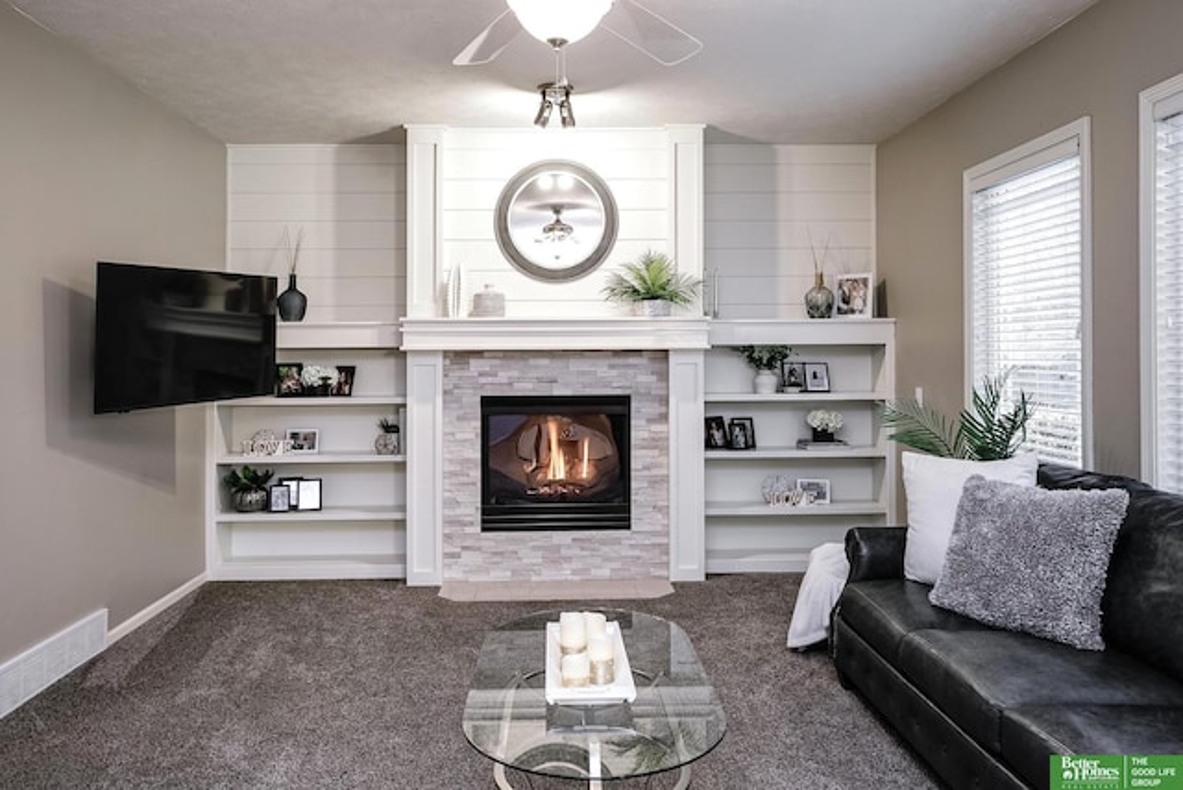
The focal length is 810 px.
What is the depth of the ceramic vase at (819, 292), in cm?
489.8
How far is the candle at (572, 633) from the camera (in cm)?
218.9
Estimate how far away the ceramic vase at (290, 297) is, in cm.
481.6
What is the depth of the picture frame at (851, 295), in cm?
493.8
